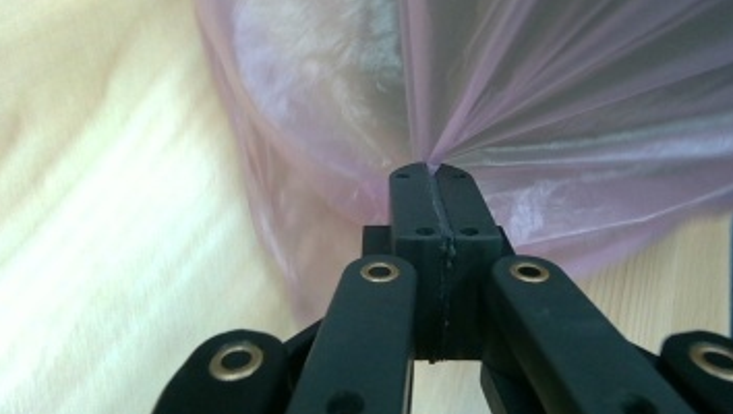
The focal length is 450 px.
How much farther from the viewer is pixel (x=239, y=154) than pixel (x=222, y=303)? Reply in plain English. That's about 2.7 cm.
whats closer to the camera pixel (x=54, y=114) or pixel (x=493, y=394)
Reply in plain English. Pixel (x=493, y=394) is nearer the lens.
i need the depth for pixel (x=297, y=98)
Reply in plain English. Its depth is about 16.5 cm.
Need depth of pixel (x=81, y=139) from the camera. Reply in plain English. 15.6 cm.
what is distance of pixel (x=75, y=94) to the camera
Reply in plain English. I'd say 16.5 cm.
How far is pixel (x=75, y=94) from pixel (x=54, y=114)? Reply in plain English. ~1.1 cm
